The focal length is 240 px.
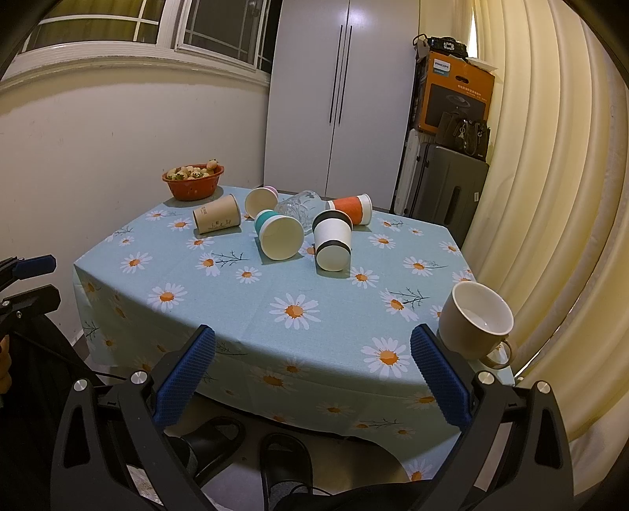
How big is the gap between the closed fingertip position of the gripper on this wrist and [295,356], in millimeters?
142

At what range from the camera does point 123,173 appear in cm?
61.3

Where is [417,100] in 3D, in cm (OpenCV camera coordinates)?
(68.6, -104.0, 119.1)

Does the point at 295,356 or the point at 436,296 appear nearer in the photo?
the point at 295,356

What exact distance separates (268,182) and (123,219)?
4.174 ft

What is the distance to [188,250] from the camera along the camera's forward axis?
0.398m

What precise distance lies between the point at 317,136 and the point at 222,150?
69.1 cm

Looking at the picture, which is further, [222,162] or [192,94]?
[222,162]

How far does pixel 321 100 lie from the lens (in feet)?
4.571

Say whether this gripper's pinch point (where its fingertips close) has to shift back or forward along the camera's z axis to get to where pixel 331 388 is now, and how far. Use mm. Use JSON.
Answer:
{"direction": "forward", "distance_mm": 129}

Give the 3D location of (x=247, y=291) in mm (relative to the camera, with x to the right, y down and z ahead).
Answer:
(-91, 41, 331)

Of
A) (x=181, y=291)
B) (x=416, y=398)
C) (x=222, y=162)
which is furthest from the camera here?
(x=222, y=162)

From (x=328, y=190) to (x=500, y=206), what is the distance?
1193 mm

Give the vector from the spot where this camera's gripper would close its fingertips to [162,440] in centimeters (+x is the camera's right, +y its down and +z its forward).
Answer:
(-3.9, 0.9, -8.9)

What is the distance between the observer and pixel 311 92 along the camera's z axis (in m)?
1.372

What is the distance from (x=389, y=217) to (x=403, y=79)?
1299mm

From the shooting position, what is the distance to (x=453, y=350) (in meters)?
0.246

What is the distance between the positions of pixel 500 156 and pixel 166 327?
4.642 feet

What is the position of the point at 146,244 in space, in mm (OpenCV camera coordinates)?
(-328, -34, 398)

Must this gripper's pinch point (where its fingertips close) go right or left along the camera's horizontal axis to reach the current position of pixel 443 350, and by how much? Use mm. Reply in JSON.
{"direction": "right", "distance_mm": 52}

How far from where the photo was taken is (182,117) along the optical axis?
0.806 metres

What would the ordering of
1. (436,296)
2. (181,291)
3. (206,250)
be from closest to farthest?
(181,291) < (436,296) < (206,250)

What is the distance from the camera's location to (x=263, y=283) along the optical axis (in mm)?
350

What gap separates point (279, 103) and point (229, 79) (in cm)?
52.8

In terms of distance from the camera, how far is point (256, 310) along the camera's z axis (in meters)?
0.302

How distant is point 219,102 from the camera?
39.82 inches
